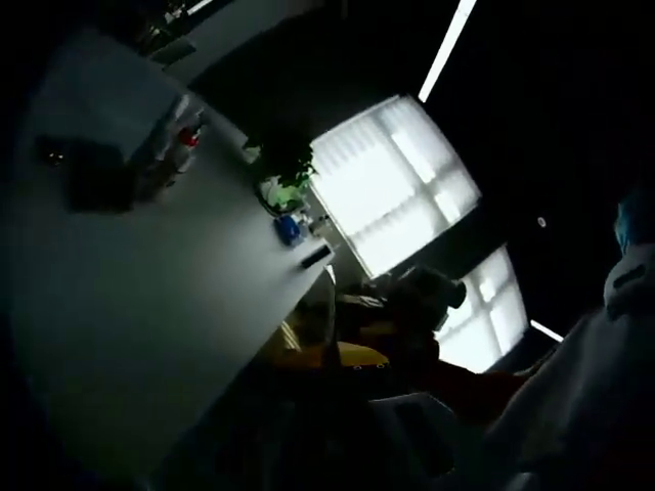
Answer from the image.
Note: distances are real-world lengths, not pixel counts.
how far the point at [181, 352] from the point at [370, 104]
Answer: They're about 297 cm apart.
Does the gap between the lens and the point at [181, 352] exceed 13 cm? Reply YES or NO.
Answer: YES
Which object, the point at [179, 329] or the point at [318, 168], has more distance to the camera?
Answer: The more distant is the point at [318, 168].
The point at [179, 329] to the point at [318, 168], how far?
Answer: Approximately 248 cm.
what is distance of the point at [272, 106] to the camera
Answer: About 233 cm.
